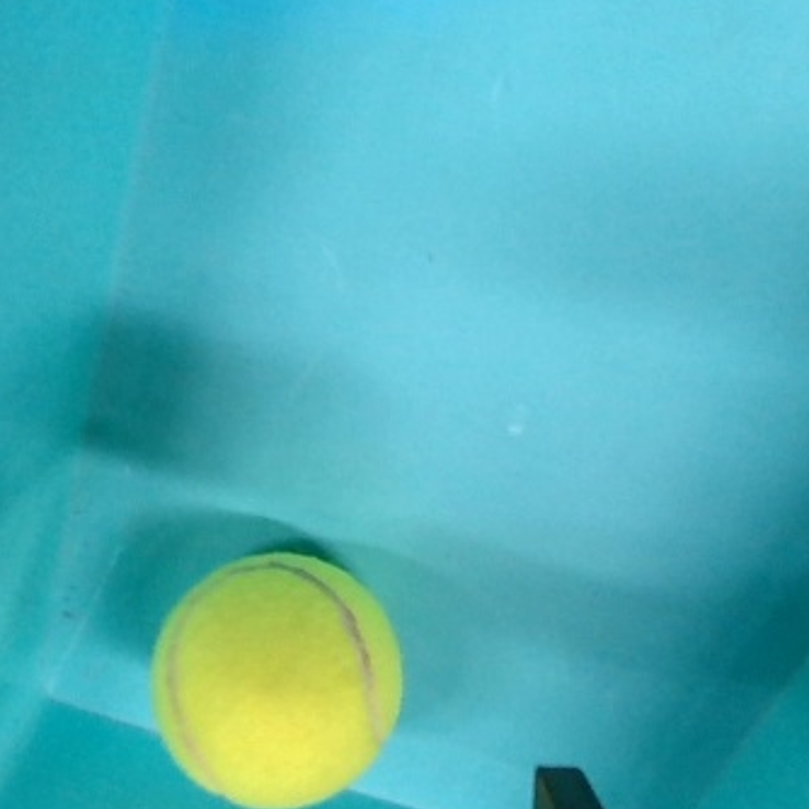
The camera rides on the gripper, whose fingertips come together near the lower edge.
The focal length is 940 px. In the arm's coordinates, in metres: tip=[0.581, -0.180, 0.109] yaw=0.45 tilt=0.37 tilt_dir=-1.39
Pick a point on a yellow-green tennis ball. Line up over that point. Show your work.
Yellow-green tennis ball: pixel (274, 676)
Spot straight below the gripper: (323, 486)
Gap right in the image: about -0.008 m
Gap up in the image: about -0.026 m
Image right, in the arm's axes = (cos(yaw), sin(yaw)) = (cos(0.45), sin(0.45)) = (0.900, 0.435)
Image up, in the arm's axes = (-sin(yaw), cos(yaw)) = (-0.435, 0.900)
Move = gap right * image right + gap up * image up = -0.008 * (0.900, 0.435) + (-0.026) * (-0.435, 0.900) = (0.004, -0.027) m
Target = tip + move = (0.581, -0.180) + (0.004, -0.027) = (0.585, -0.207) m
Length of the move = sqrt(0.004^2 + (-0.027)^2) = 0.027 m
Lined up already (within 0.02 m)? 0.027 >= 0.02, so no
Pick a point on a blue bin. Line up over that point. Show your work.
Blue bin: pixel (565, 296)
Spot straight below the gripper: (323, 486)
Gap right in the image: about 0.059 m
Gap up in the image: about 0.057 m
Image right, in the arm's axes = (cos(yaw), sin(yaw)) = (cos(0.45), sin(0.45)) = (0.900, 0.435)
Image up, in the arm's axes = (-sin(yaw), cos(yaw)) = (-0.435, 0.900)
Move = gap right * image right + gap up * image up = 0.059 * (0.900, 0.435) + 0.057 * (-0.435, 0.900) = (0.028, 0.077) m
Target = tip + move = (0.581, -0.180) + (0.028, 0.077) = (0.609, -0.103) m
Length of the move = sqrt(0.028^2 + 0.077^2) = 0.082 m
Lined up already (within 0.02 m)? 0.082 >= 0.02, so no
